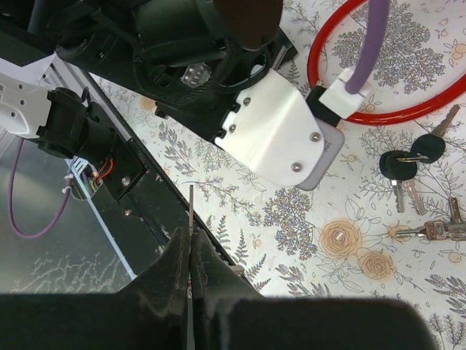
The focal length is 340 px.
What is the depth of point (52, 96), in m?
0.444
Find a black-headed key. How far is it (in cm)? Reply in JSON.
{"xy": [428, 148], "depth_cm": 32.7}
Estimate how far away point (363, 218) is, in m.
0.349
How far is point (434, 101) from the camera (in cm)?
32.9
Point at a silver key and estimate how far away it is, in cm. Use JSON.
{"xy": [410, 183], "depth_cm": 33.2}
